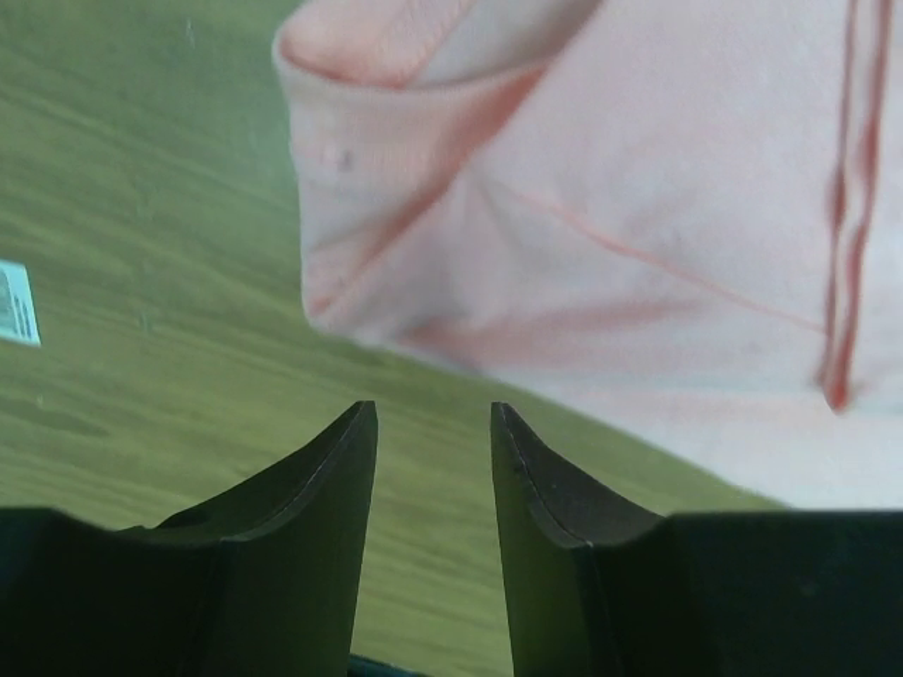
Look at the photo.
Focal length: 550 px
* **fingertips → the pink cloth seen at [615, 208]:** 7.5 cm.
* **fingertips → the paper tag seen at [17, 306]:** 14.5 cm.
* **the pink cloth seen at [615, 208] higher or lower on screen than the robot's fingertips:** Higher.
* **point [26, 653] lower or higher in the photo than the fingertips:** Lower.
